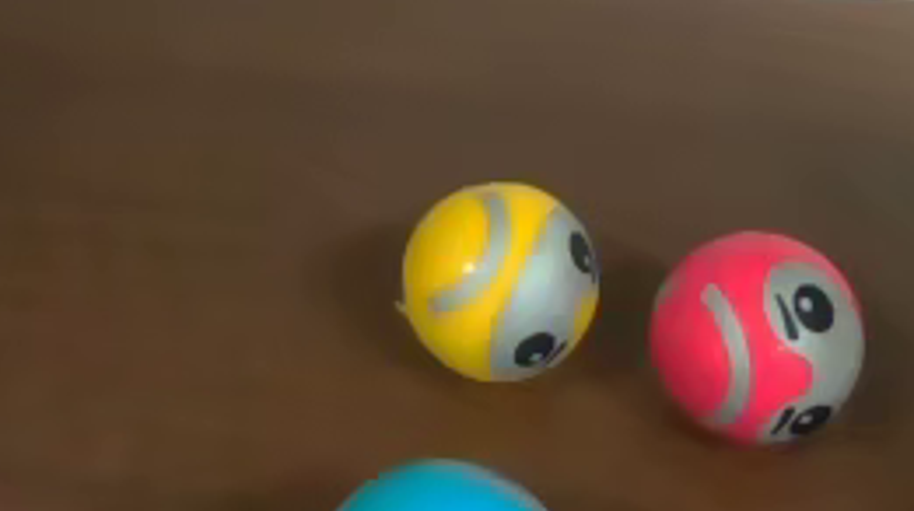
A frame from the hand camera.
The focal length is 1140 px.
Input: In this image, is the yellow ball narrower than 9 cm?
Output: yes
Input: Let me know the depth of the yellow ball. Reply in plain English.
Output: Along the camera's viewing axis, the yellow ball is 32.1 cm out.
